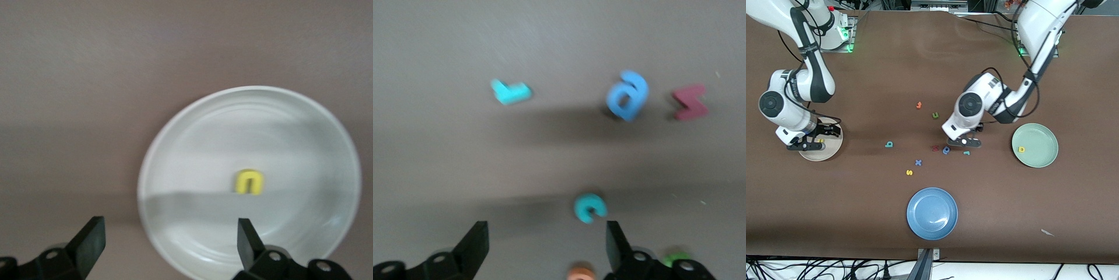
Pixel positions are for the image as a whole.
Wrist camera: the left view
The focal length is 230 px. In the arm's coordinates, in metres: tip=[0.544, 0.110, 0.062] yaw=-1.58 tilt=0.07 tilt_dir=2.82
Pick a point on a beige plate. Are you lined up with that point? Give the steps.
Beige plate: pixel (174, 145)
Going straight down, the gripper lands at: (177, 190)
Error right in the image ≈ -0.001 m
Error up in the image ≈ 0.046 m
Image right, in the arm's axes = (cos(yaw), sin(yaw)) = (cos(-1.58), sin(-1.58)) = (-0.009, -1.000)
Image up, in the arm's axes = (-sin(yaw), cos(yaw)) = (1.000, -0.009)
Move = error right * image right + error up * image up = -0.001 * (-0.009, -1.000) + 0.046 * (1.000, -0.009) = (0.046, 0.001) m
Target = tip + move = (0.544, 0.110) + (0.046, 0.001) = (0.590, 0.111) m
Distance to move = sqrt(0.046^2 + 0.001^2) = 0.046 m
Lined up (within 0.02 m)? 0.046 >= 0.02, so no
